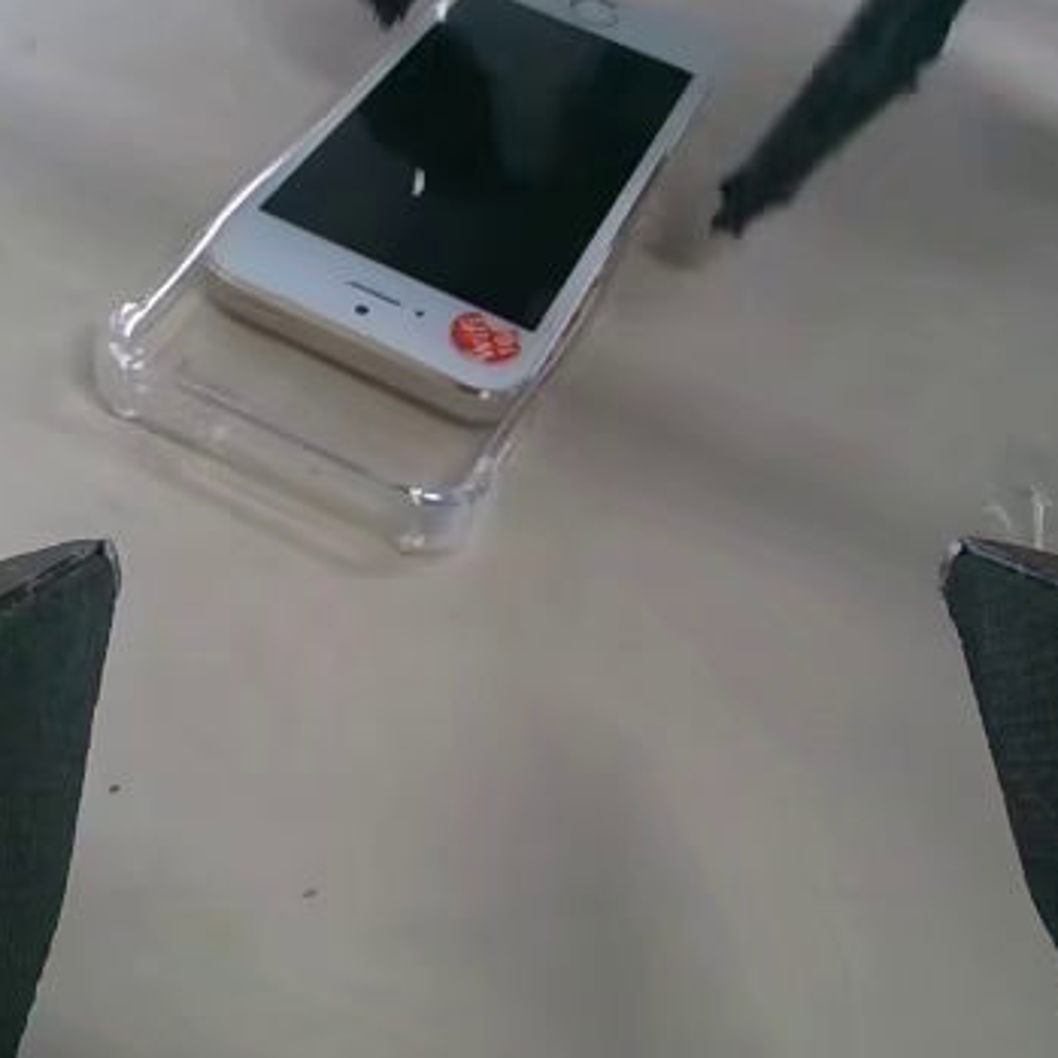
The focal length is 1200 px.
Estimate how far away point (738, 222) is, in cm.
21.7
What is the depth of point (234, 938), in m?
0.125
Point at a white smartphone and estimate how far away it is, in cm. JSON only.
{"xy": [435, 234], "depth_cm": 20.0}
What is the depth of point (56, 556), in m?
0.093
